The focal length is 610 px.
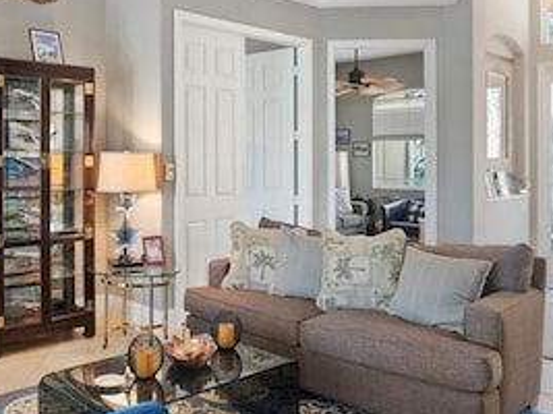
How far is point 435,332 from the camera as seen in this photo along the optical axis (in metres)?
3.14

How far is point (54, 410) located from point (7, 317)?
176 centimetres

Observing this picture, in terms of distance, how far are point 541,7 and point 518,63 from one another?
2.13ft

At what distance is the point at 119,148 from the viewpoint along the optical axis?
4.73 meters

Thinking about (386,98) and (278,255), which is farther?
(386,98)

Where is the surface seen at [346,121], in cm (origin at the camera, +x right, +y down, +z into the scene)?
(99, -132, 946)

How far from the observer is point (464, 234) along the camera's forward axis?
5.87 m

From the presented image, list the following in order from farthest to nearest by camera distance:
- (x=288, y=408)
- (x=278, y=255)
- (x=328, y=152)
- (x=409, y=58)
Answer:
(x=409, y=58) → (x=328, y=152) → (x=278, y=255) → (x=288, y=408)

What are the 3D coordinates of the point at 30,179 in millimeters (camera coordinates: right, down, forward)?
(-1692, -190, 3957)

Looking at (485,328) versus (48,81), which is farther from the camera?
(48,81)

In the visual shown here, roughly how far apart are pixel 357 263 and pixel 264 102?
2884 millimetres

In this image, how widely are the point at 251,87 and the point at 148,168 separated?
2235 mm

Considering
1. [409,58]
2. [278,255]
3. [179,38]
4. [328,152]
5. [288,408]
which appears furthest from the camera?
[409,58]

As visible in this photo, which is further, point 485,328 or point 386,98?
point 386,98

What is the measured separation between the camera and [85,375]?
2.59m

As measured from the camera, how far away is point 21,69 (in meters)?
3.78

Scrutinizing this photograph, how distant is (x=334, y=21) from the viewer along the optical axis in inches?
232

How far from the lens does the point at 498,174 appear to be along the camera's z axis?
703cm

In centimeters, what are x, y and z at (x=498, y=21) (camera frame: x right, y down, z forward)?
(228, -199, 686)

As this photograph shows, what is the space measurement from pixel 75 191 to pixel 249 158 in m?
2.26

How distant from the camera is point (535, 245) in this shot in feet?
25.2

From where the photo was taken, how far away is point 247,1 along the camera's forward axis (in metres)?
5.10

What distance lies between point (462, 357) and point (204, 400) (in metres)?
1.16
